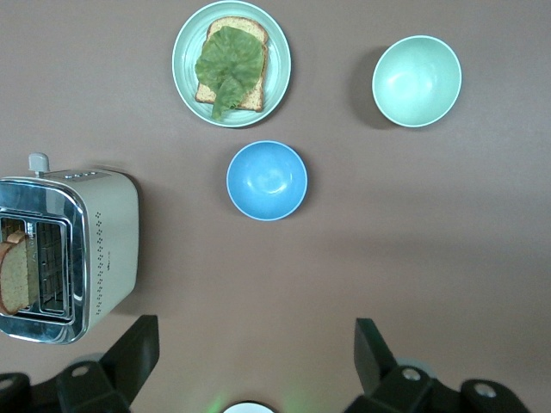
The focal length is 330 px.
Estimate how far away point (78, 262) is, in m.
0.473
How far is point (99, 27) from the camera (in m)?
0.574
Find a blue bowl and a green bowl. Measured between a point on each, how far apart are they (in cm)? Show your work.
Blue bowl: pixel (267, 178), depth: about 60.4 cm
Green bowl: pixel (417, 72), depth: about 54.8 cm
Gap in the image plane: about 30.3 cm
Depth gap = 60.4 - 54.8 = 5.6 cm
Total distance = sqrt(gap in the image plane^2 + depth gap^2) = sqrt(30.3^2 + 5.6^2) = 30.8 cm
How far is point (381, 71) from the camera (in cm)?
53.4
